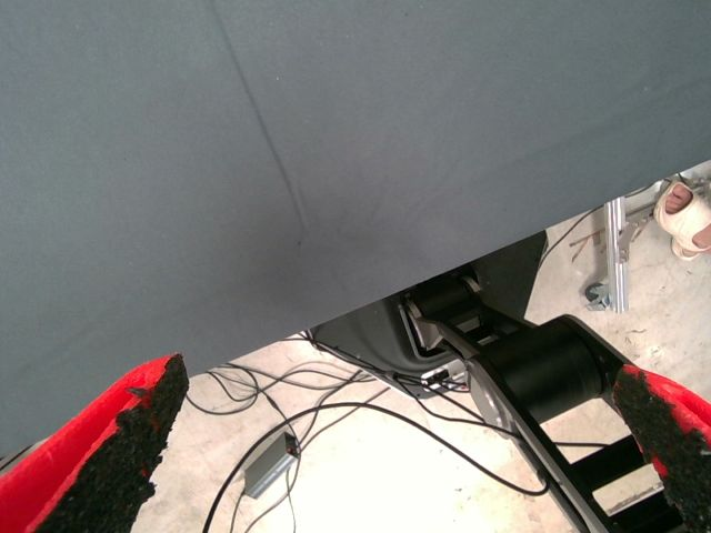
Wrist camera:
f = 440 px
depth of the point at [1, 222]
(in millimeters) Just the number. 249
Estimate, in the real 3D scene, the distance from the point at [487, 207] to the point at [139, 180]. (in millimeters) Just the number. 236
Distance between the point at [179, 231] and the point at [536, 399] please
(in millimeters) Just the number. 490
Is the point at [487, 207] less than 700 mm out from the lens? Yes
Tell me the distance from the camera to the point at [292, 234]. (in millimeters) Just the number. 294
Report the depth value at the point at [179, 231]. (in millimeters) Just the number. 275
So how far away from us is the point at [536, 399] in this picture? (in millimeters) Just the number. 566
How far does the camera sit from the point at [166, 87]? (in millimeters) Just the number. 244
